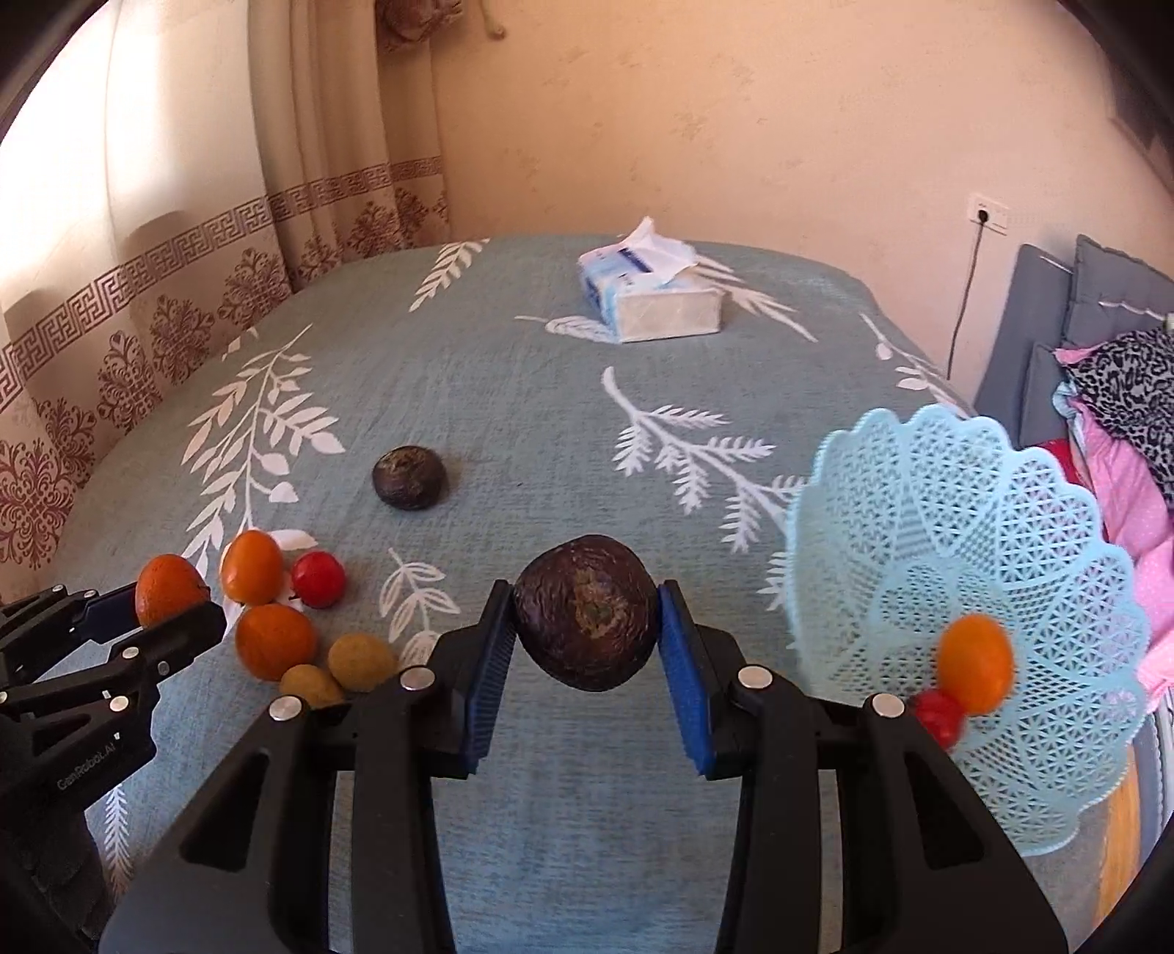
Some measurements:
Q1. If the dark brown round fruit near 585,601 slides left in the image, does the sideways gap between it and the orange fruit near 275,637 get smaller?
A1. yes

Q2. Would the dark brown round fruit near 585,601 have to move rightward in the image to sit directly above or below the orange fruit near 275,637?
A2. no

